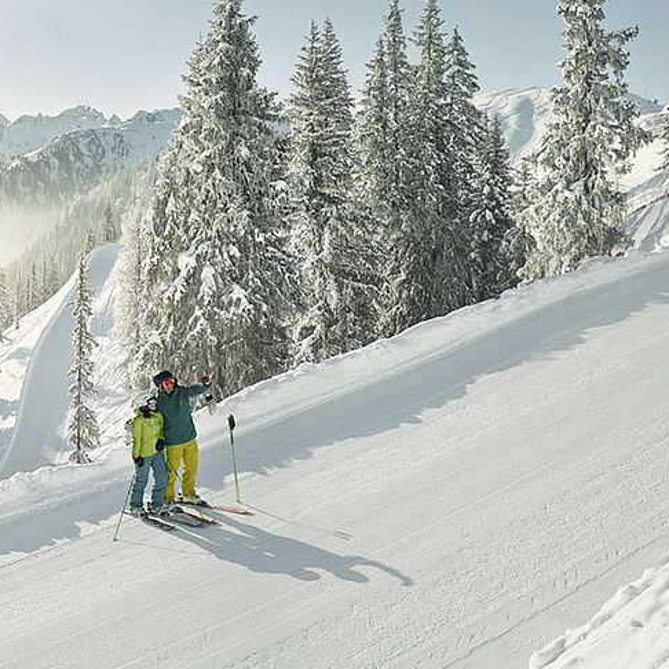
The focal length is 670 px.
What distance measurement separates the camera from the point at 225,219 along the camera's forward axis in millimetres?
18193

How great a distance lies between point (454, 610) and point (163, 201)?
53.2ft

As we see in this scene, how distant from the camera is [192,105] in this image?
18.8 metres

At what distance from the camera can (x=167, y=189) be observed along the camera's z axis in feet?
64.4

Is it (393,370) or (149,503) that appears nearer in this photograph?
(149,503)

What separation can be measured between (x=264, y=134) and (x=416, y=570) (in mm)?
14746

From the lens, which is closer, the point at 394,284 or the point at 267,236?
the point at 267,236

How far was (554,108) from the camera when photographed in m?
22.3

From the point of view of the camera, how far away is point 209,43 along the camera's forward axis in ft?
60.4

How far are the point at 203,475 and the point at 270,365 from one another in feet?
34.1

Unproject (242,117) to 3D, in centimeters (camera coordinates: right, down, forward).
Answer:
(-261, -617, 1860)

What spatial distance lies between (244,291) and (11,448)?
40202mm

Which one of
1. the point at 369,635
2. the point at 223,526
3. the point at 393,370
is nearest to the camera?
the point at 369,635

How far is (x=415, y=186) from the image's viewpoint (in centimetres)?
2587

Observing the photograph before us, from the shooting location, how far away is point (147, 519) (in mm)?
7952

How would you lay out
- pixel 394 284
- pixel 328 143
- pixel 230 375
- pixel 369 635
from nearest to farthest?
pixel 369 635 < pixel 230 375 < pixel 328 143 < pixel 394 284

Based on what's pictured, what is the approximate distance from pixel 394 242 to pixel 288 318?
820 cm

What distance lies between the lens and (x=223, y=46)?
18.1 meters

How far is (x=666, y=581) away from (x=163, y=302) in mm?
14944

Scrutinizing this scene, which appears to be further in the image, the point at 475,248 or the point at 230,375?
the point at 475,248

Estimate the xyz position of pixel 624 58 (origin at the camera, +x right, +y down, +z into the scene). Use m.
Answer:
(9.56, -9.10, 21.65)

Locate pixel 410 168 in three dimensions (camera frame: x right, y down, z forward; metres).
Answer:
(2.96, -6.42, 25.58)

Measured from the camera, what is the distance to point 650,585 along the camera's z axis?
233 inches
